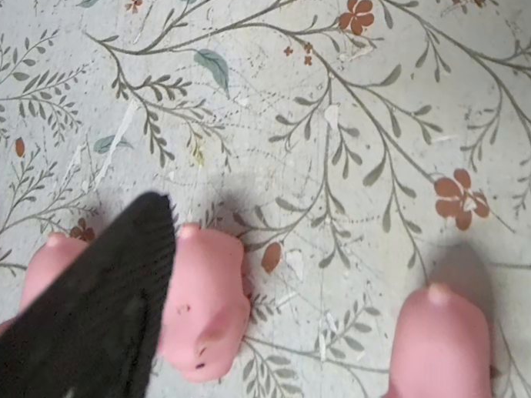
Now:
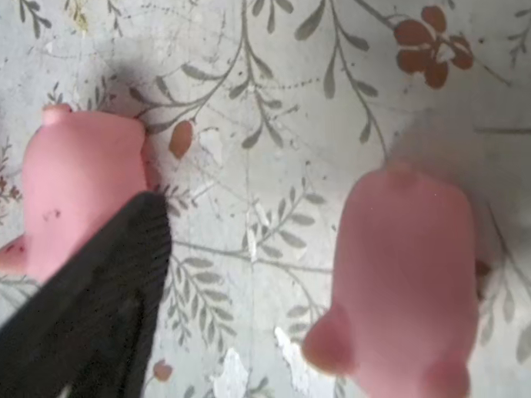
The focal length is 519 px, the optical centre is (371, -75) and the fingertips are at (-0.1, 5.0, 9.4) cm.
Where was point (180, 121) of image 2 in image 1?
[272, 242]
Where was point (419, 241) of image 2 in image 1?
[451, 342]
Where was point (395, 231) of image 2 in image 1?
[434, 334]
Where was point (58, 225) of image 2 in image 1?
[188, 317]
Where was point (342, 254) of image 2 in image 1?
[396, 351]
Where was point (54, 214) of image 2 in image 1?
[185, 308]
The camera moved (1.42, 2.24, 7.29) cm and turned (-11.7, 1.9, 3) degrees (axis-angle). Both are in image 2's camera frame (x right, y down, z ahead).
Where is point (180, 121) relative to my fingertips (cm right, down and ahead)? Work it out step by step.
Match in image 1: (272, 242)
Lens distortion: small
Without the rotation = (272, 242) rotated by (11.7, -1.9, -3) degrees = (277, 117)
Shift in x = 277 - 180 = 97 px
Pixels from centre = 277 - 371 = -94 px
Depth = (focal length × move right - pixels from centre × move ahead) / shift = (519 × 1.42 - (-94) × 7.29) / 97 = (736.98 - (-685.26)) / 97 = 1422.24 / 97 = 14.7 cm
Right of the camera ≈ -5.4 cm
Down from the camera ≈ 5.2 cm
Offset = (right, down, depth) - fingertips = (-5.4, 5.2, 14.7) - (-0.1, 5.0, 9.4) = (-5.3, 0.2, 5.3) cm
Between the fingers? no
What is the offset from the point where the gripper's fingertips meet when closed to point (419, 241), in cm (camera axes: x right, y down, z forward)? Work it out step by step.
Match in image 1: (451, 342)
Lens distortion: small, but non-square pixels can throw off triangulation
Depth ≈ 10.2 cm
Right of the camera ≈ 0.9 cm
Down from the camera ≈ 5.8 cm
Offset = (right, down, depth) - fingertips = (0.9, 5.8, 10.2) - (-0.1, 5.0, 9.4) = (1.0, 0.8, 0.8) cm
Between the fingers? maybe
